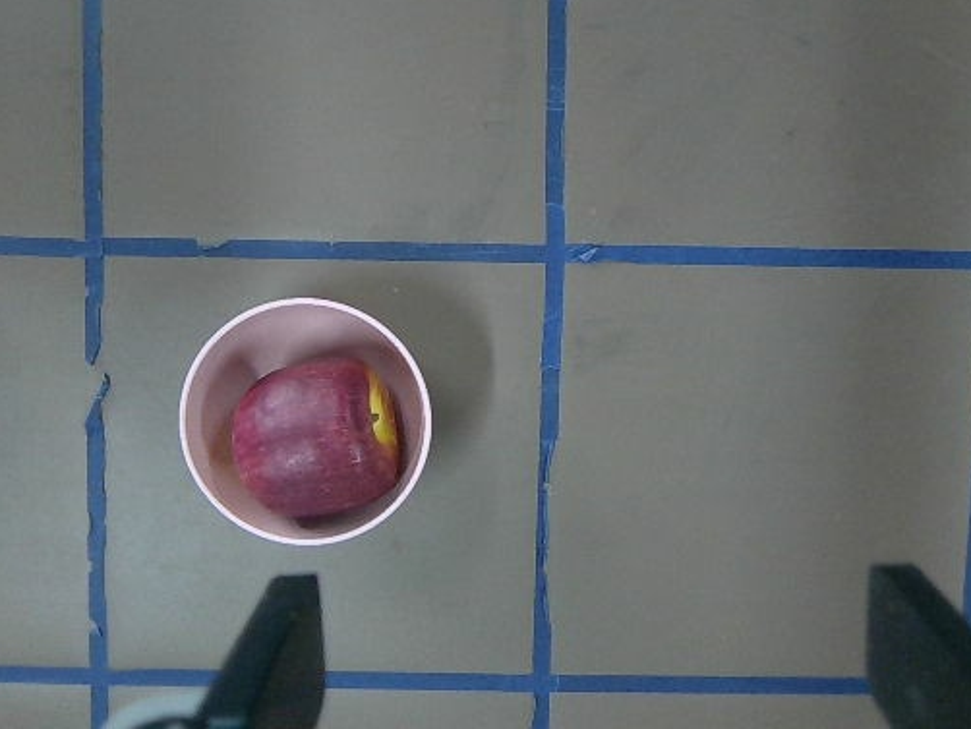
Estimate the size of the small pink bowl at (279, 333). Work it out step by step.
True span ≈ 11.9 cm
Opposite edges: (180, 421), (430, 421)
Span in the image = 430 - 180 = 250 px
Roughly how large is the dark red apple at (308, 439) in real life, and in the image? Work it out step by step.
True span ≈ 7.7 cm
Opposite edges: (234, 458), (395, 418)
Span in the image = sqrt((395 - 234)^2 + (458 - 418)^2) = 166 px
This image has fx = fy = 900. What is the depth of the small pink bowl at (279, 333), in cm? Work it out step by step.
Distance = focal length * true span / span in the image = 900 * 11.9 / 250 = 42.8 cm
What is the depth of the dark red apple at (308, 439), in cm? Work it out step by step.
Distance = focal length * true span / span in the image = 900 * 7.7 / 166 = 41.7 cm
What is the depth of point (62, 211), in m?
0.47
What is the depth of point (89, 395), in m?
0.48
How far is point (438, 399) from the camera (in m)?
0.49
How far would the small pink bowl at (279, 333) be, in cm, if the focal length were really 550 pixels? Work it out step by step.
Distance = focal length * true span / span in the image = 550 * 11.9 / 250 = 26.2 cm
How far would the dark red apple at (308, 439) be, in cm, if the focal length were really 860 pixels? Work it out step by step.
Distance = focal length * true span / span in the image = 860 * 7.7 / 166 = 39.9 cm
